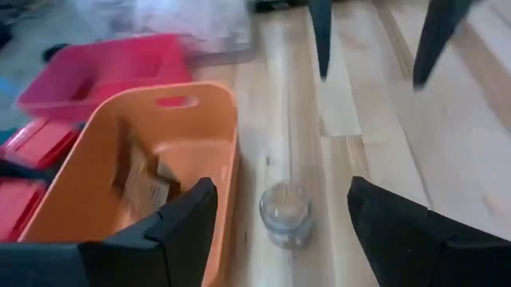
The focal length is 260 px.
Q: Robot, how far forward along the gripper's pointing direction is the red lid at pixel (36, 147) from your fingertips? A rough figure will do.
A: 5 in
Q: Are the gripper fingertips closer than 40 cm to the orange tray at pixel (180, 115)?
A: yes
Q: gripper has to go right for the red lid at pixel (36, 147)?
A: no
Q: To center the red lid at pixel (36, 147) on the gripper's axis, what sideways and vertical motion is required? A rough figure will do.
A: 8 in to the left and 1 in down
